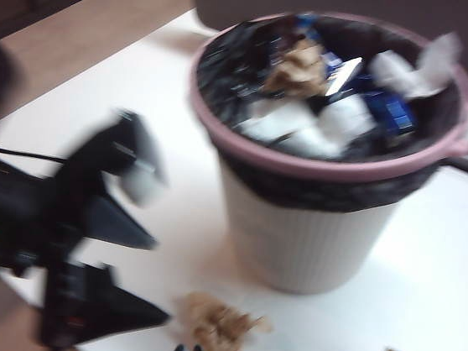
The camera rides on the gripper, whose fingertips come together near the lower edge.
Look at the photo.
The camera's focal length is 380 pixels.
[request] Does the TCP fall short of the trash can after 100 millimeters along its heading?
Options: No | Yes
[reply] Yes
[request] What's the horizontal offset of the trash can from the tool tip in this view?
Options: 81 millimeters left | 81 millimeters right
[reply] 81 millimeters right
